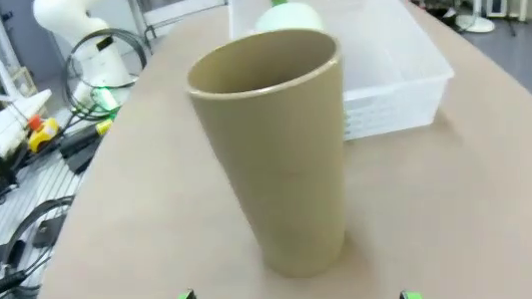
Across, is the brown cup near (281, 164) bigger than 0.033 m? yes
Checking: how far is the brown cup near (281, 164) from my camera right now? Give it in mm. 180 mm
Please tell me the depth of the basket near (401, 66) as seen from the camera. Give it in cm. 42.6 cm
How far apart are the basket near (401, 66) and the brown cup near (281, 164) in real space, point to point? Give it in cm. 31.8 cm
